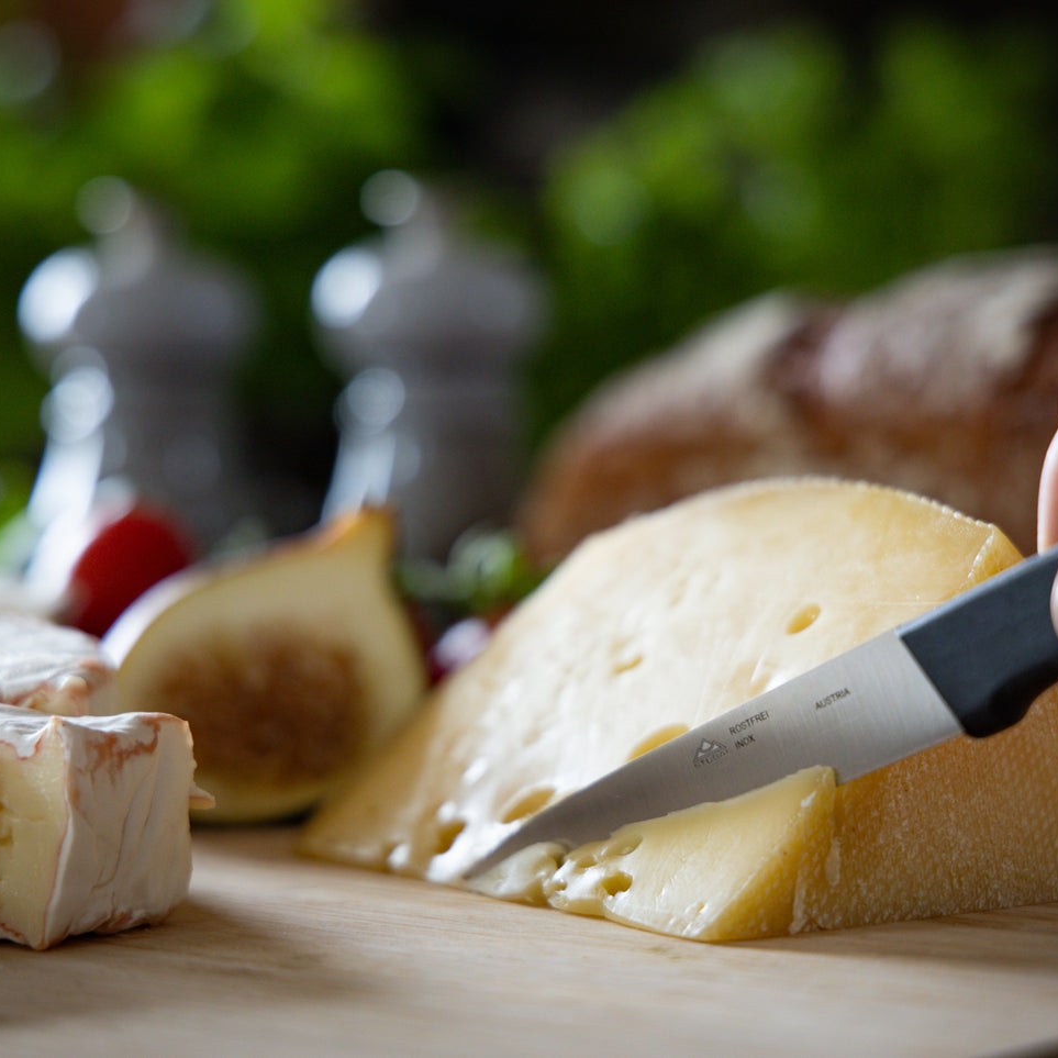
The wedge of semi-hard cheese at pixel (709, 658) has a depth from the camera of 13.9 inches.
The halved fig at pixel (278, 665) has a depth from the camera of 16.5 inches.
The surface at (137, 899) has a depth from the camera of 12.7 inches.
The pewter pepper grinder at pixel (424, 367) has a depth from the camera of 23.6 inches.
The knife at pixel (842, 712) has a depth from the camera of 12.6 inches.
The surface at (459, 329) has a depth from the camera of 23.4 inches.
